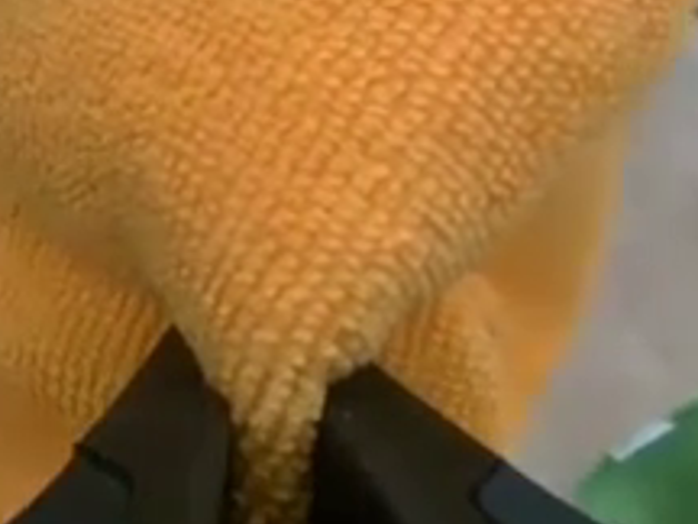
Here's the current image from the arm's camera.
[INFO] the surface at (689, 118) depth from viewpoint: 50.4 cm.
[INFO] deeper object, the surface at (424, 367) vs the surface at (444, 467): The surface at (424, 367).
[INFO] camera range to the surface at (43, 118): 10.5 cm.
[INFO] direct distance the surface at (350, 124)–the surface at (689, 118): 43.9 cm.
